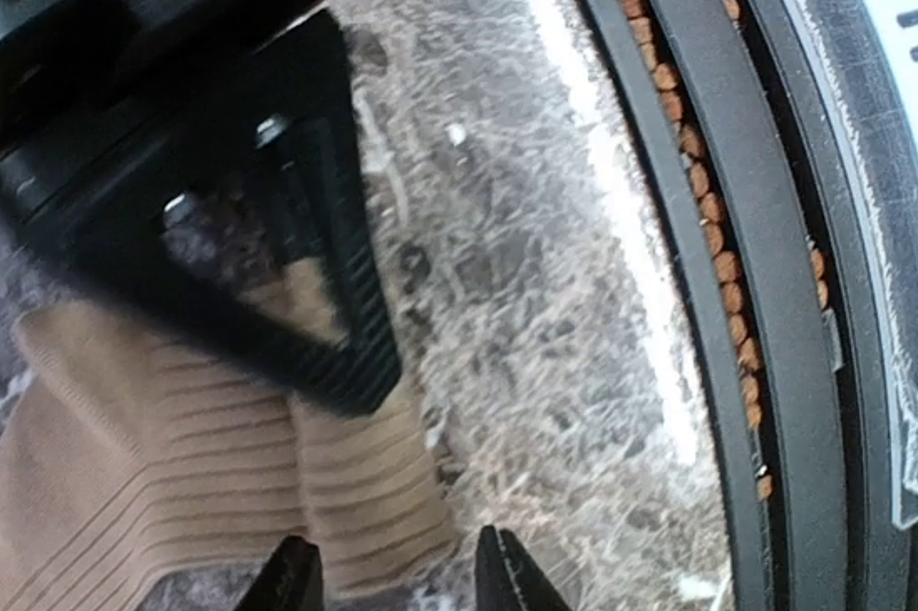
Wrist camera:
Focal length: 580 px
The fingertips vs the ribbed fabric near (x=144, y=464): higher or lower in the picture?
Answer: Lower.
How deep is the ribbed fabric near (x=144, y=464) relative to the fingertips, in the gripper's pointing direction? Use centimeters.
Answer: ~4.8cm.
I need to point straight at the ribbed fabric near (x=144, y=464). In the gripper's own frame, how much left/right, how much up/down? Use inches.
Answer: Left 2.8in and down 1.1in.
